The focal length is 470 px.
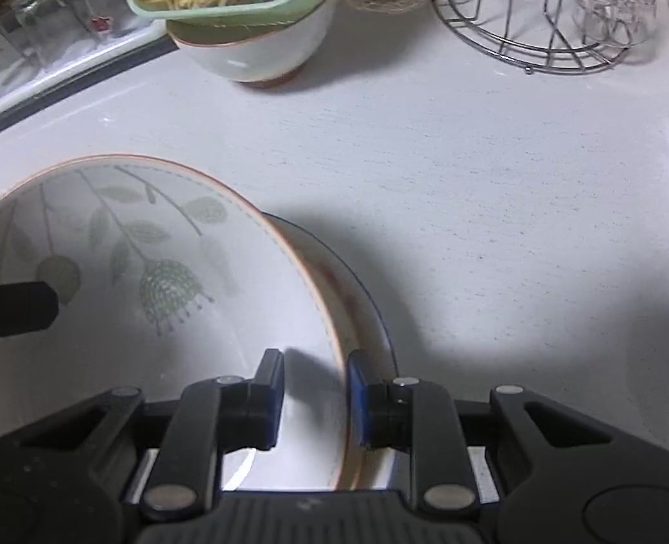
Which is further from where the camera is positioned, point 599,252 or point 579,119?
point 579,119

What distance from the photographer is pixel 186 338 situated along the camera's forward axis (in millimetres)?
178

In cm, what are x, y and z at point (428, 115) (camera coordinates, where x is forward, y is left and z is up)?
(28.2, -6.0, 9.8)

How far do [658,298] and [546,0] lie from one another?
26.0cm

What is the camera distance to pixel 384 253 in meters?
0.246

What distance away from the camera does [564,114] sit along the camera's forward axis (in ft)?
0.885

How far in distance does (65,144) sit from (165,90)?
0.094m

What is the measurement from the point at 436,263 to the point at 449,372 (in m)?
0.057

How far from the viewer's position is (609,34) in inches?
10.74

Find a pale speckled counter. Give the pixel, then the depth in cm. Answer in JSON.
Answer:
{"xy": [465, 183], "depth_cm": 25.8}

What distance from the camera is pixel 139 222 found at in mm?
162

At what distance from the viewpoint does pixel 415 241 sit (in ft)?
0.807

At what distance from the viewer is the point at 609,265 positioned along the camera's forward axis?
0.735ft

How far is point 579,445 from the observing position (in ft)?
0.238

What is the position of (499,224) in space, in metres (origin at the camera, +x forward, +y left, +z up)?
(0.243, -0.089, 0.025)

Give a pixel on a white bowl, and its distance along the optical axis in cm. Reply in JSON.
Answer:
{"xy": [259, 49], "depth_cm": 25.0}

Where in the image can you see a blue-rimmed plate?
(369, 311)

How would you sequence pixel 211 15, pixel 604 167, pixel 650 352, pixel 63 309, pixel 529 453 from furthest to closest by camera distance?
pixel 604 167 > pixel 211 15 > pixel 650 352 > pixel 63 309 > pixel 529 453

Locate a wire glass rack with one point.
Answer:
(542,34)

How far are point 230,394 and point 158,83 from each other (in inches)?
12.59

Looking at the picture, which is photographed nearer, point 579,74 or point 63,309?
point 63,309
